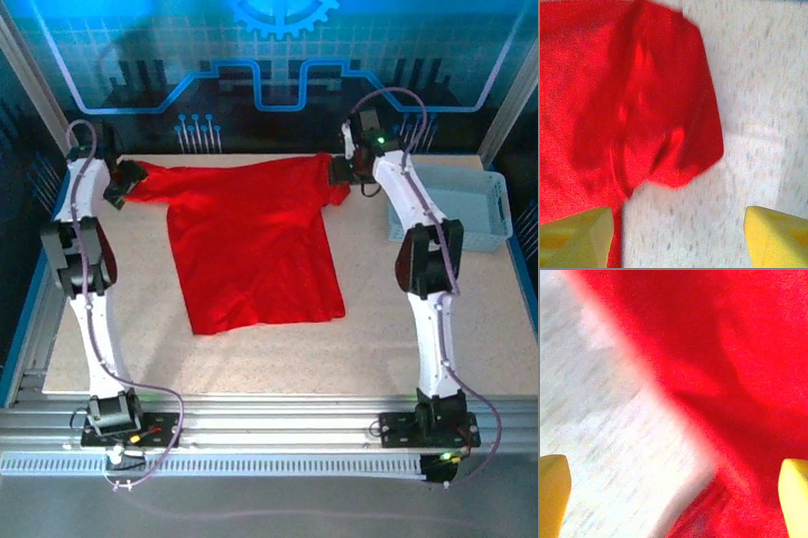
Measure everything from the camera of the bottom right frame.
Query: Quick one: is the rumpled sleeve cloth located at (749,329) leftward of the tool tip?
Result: No
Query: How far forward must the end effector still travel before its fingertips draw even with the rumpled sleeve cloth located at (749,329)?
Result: That'd be 0.102 m.
